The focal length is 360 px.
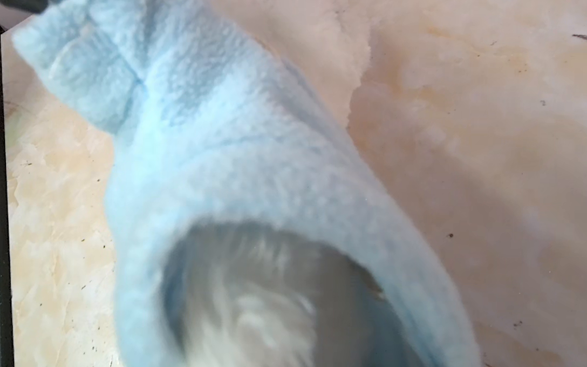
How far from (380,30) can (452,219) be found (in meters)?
0.15

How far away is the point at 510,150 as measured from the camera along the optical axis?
237 millimetres

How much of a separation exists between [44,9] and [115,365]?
0.21 meters

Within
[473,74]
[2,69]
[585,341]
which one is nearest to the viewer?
[585,341]

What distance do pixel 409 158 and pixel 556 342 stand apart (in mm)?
98

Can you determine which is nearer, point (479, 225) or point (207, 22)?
point (207, 22)

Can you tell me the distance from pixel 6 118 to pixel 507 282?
17.84 inches

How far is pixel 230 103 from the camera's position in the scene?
0.226ft

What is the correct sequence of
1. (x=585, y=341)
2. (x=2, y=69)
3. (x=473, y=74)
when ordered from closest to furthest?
(x=585, y=341) → (x=473, y=74) → (x=2, y=69)

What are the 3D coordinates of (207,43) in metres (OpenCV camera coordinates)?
(-0.018, -0.027, 0.070)

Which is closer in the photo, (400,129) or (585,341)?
(585,341)

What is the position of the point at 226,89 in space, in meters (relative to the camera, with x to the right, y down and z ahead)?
(-0.014, -0.018, 0.071)

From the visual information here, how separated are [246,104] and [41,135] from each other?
35.3 centimetres

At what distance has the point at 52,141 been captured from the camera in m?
0.31

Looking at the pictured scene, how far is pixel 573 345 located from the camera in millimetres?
193

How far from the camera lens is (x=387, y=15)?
0.31 metres

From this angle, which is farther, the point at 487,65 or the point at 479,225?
the point at 487,65

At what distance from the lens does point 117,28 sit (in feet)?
0.21

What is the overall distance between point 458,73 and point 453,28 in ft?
0.14

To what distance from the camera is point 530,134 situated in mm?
240

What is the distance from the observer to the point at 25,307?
23.6cm

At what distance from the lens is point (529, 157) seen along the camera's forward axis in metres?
0.23

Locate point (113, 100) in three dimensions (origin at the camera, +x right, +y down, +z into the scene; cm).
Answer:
(-3.8, -1.6, 6.9)
